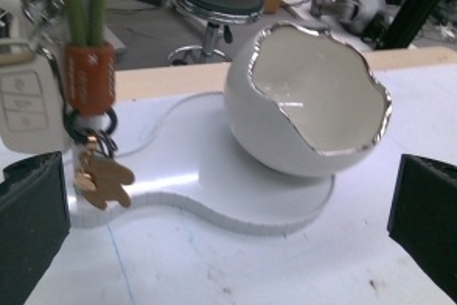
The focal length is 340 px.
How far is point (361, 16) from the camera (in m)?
2.119
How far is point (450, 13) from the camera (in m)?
2.908
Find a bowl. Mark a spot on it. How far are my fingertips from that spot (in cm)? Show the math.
Where the fingertips would meet: pixel (223, 170), depth ≈ 11.4 cm
Bowl: pixel (306, 101), depth ≈ 32.2 cm
Ahead = object depth - fingertip depth = 32.2 - 11.4 = 20.8 cm
Right of the fingertips ≈ 9.8 cm
Down from the fingertips ≈ -5.1 cm
Straight-line distance = sqrt(ahead^2 + right^2 + down^2) = sqrt(20.8^2 + 9.8^2 + (-5.1)^2) = 23.6 cm
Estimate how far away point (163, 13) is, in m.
2.006
